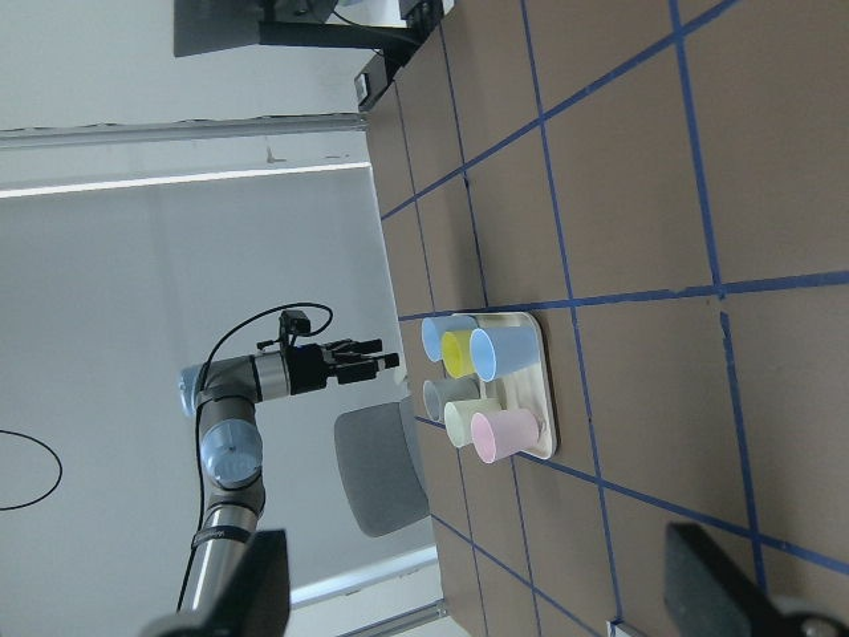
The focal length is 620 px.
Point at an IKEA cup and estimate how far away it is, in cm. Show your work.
Pixel: (502, 351)
Edges: (471, 357), (538, 345)
Size in pixels = sqrt((538 - 471)^2 + (357 - 345)^2) = 68 px
Physical size ≈ 9.8 cm
Distance from the camera = focal length * physical size / size in pixels = 620 * 9.8 / 68 = 89.4 cm
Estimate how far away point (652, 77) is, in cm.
61.0
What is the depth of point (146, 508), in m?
2.333
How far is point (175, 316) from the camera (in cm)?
240.6
